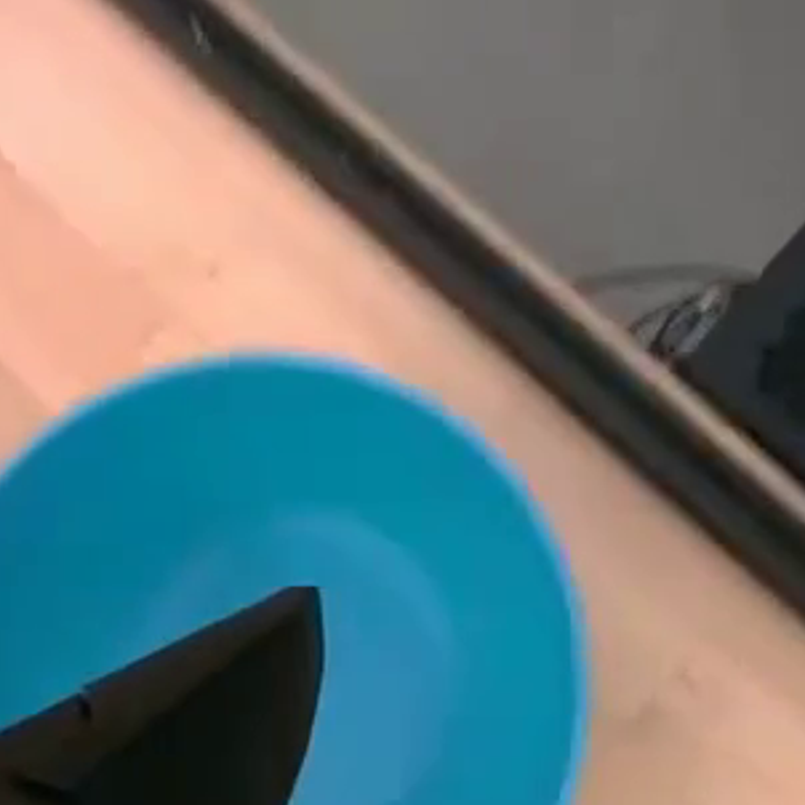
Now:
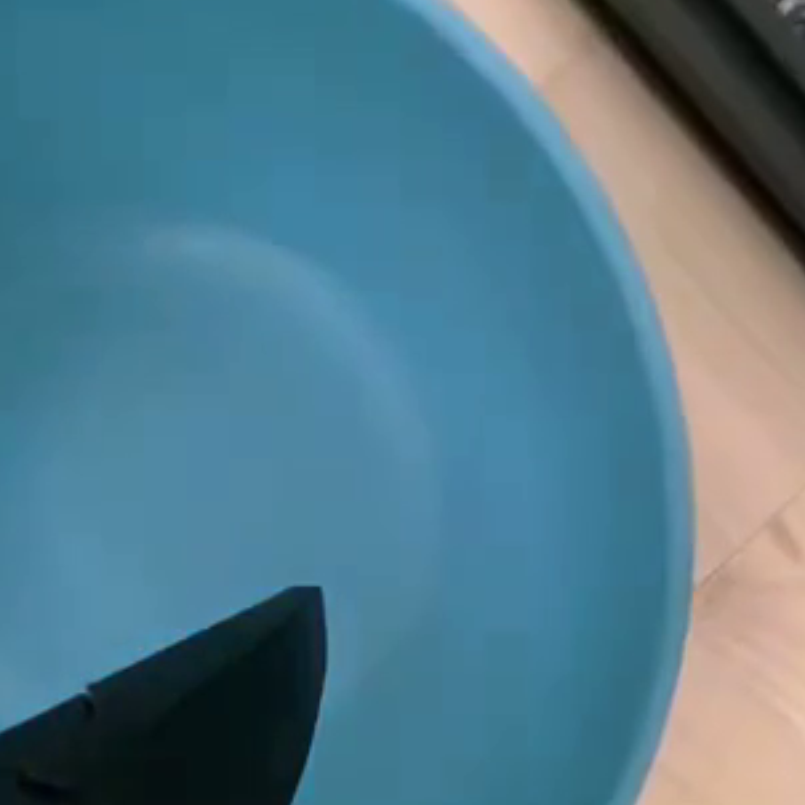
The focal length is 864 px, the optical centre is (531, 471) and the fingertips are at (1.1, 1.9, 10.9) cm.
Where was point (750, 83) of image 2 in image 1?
[633, 419]
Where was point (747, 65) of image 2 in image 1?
[633, 409]
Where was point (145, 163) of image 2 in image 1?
[283, 478]
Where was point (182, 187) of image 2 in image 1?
[304, 490]
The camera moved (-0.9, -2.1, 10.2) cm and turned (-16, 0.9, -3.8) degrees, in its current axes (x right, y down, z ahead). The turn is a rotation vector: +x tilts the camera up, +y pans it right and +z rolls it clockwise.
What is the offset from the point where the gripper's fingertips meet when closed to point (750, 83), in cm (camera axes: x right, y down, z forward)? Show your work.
In image 1: (633, 419)
Lens distortion: small
Corrected for the turn = (633, 419) rotated by (16, -0.9, 3.8) degrees = (636, 174)
Parallax in x = 636 - 750 = -114 px
Pixels from centre = 636 - 531 = 105 px
Depth = (focal length * move right - pixels from centre * move ahead) / parallax = (864 * (-0.9) - 105 * 10.2) / (-114) = (-777.6 - 1071) / (-114) = -1848.6 / (-114) = 16.2 cm
Right of the camera = (x - centre x) * depth / focal length = (750 - 531) * 16.2 / 864 = 4.1 cm
Down from the camera = (y - centre y) * depth / focal length = (83 - 471) * 16.2 / 864 = -7.3 cm
Offset = (right, down, depth) - fingertips = (4.1, -7.3, 16.2) - (1.1, 1.9, 10.9) = (3.0, -9.2, 5.3) cm
Between the fingers? no
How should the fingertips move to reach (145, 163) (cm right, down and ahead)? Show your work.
In image 1: (283, 478)
Lens distortion: small
Corrected for the turn = (283, 478) rotated by (16, -0.9, 3.8) degrees = (266, 212)
Parallax in x = 266 - 145 = 121 px
Pixels from centre = 266 - 531 = -265 px
Depth = (focal length * move right - pixels from centre * move ahead) / parallax = (864 * (-0.9) - (-265) * 10.2) / 121 = (-777.6 - (-2703)) / 121 = 1925.4 / 121 = 15.9 cm
Right of the camera = (x - centre x) * depth / focal length = (145 - 531) * 15.9 / 864 = -7.1 cm
Down from the camera = (y - centre y) * depth / focal length = (163 - 471) * 15.9 / 864 = -5.7 cm
Offset = (right, down, depth) - fingertips = (-7.1, -5.7, 15.9) - (1.1, 1.9, 10.9) = (-8.2, -7.6, 5.0) cm
Between the fingers? no
